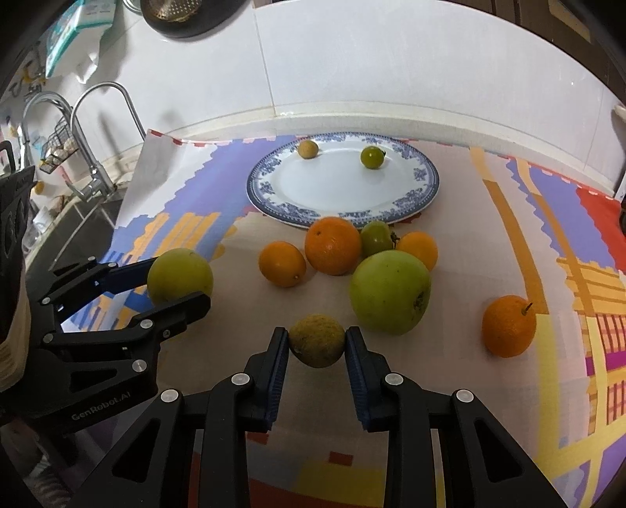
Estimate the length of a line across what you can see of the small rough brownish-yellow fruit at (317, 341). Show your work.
Actual size ≈ 2.6 cm
Endpoints: (314, 314), (320, 368)
Size in pixels = √((320 - 314)² + (368 - 314)²) = 54 px
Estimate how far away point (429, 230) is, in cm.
19.7
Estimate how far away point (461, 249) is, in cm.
18.0
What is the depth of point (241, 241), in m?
0.216
